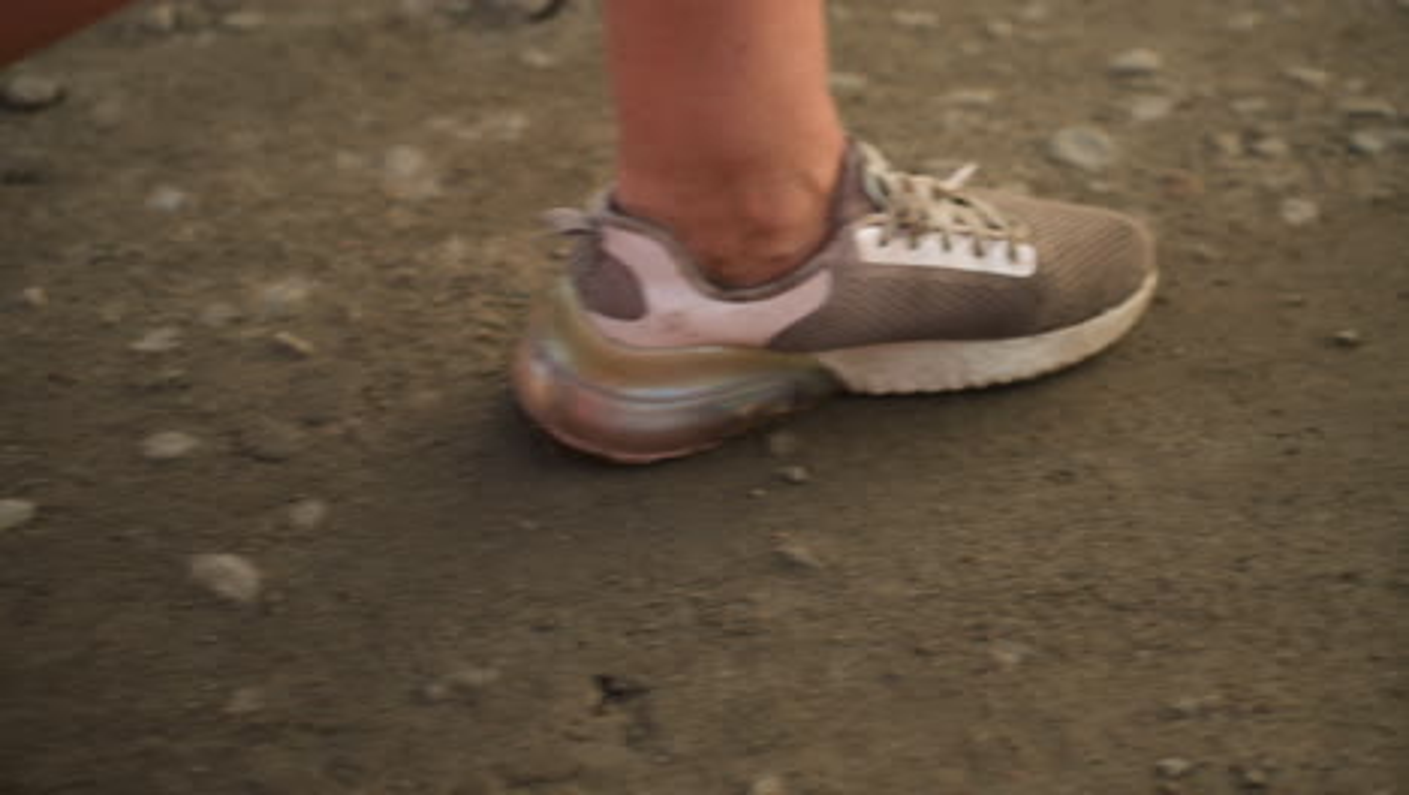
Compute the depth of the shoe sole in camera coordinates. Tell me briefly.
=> Roughly 92.1 cm from the viewpoint.
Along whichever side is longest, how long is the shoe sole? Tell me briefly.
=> It measures roughly 26.4 cm.
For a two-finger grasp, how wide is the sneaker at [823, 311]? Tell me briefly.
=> The sneaker at [823, 311]: about 9.9 cm.
